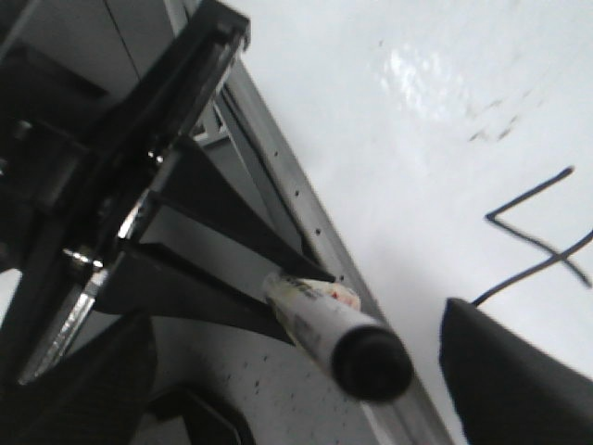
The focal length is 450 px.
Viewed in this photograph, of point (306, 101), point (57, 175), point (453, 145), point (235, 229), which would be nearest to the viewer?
point (57, 175)

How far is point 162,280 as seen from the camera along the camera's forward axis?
0.465ft

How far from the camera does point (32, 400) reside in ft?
0.237

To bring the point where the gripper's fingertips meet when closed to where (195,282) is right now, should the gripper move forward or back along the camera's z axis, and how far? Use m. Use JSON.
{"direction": "forward", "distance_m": 0.027}

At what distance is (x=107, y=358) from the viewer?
0.087 meters

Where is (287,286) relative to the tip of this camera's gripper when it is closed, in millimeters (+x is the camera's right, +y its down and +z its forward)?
(-5, -8, 28)

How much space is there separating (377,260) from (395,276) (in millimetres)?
14

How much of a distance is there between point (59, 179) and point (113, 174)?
0.67 inches

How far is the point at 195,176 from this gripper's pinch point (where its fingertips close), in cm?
6.1

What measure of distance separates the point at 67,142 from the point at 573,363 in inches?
8.14

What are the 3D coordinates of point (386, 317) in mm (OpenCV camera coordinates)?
(47, 57, 248)

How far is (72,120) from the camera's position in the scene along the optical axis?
137 millimetres

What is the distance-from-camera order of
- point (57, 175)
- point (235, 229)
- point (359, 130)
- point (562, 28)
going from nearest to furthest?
point (57, 175) < point (235, 229) < point (562, 28) < point (359, 130)

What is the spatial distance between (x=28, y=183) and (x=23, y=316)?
0.042 m

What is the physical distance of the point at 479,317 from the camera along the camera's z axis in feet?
0.333

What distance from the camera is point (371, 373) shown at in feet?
0.276

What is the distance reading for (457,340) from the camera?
0.104 meters

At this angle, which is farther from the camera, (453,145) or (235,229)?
(453,145)

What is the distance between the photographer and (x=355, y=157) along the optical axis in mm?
267

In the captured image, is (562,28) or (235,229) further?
(562,28)

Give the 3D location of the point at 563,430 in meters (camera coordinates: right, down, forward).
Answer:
(0.038, 0.032, 0.066)

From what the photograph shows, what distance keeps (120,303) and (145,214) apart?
0.028 m

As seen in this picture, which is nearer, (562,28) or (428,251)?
(562,28)

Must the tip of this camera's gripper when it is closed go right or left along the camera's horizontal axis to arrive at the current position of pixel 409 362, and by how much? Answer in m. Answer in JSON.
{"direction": "right", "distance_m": 0.020}

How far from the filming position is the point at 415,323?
23.7 cm

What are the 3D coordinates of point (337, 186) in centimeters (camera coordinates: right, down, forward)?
(2.3, -1.6, 27.5)

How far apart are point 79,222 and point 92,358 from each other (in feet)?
0.202
